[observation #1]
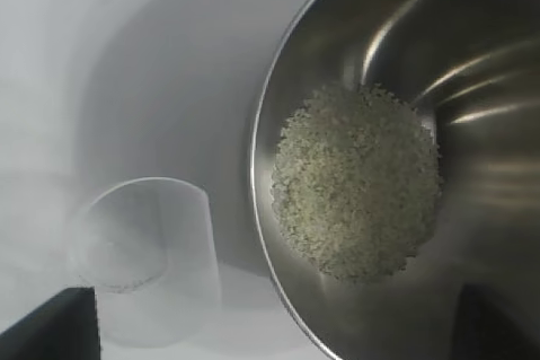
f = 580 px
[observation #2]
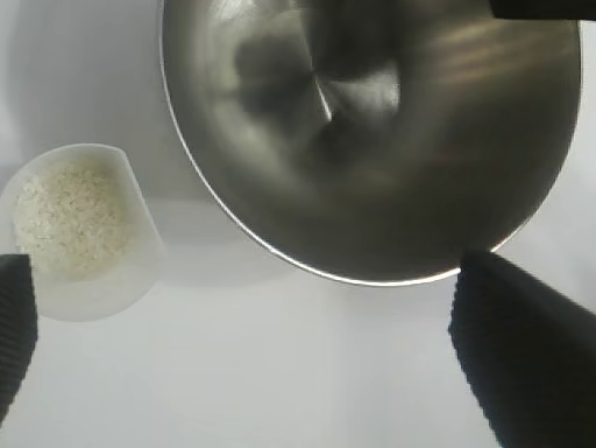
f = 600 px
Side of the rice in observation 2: left.
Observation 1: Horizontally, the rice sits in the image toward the right.
